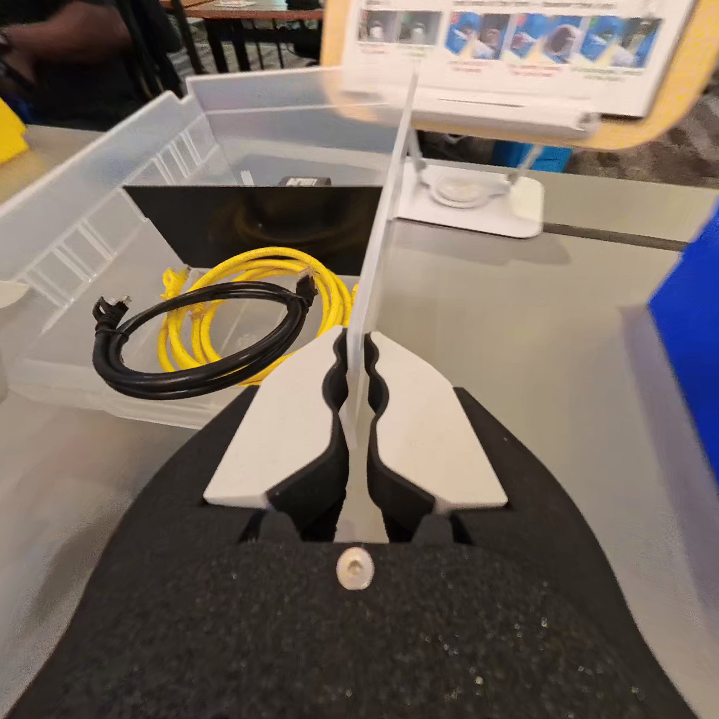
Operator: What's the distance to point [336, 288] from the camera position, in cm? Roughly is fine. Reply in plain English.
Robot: The camera is separated from point [336, 288] by 21cm.
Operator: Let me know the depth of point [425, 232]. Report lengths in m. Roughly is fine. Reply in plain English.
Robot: Point [425, 232] lies at roughly 0.40m from the camera.
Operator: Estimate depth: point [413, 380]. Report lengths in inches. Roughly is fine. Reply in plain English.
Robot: Looking through the camera, point [413, 380] is about 4in away.
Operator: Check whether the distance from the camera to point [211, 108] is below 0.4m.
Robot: Yes
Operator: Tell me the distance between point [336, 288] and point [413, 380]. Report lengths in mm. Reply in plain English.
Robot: distance from point [336, 288] to point [413, 380] is roughly 130mm
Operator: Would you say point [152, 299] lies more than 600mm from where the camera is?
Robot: No
